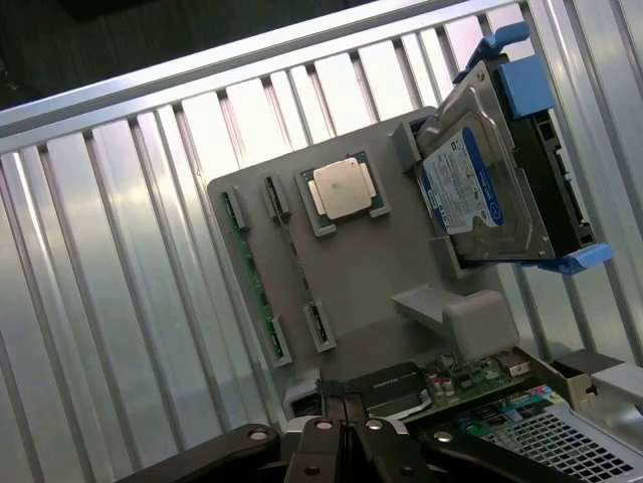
In this image, is the blue-white label at [478, 192] over 0.1m away from the camera? Answer in JSON. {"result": true}
the square CPU at [343, 192] further than 0.14m from cam
Answer in JSON. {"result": true}
What's the distance to the point at [389, 32] from the camera position in m? Answer in JSON. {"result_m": 0.344}
how far away is the holder at [383, 271] from the camera in this shot
Measure in m. Answer in JSON. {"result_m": 0.330}
Less than 0.1m from the camera: is that where the point at [190, 420] is? Answer in JSON. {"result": false}
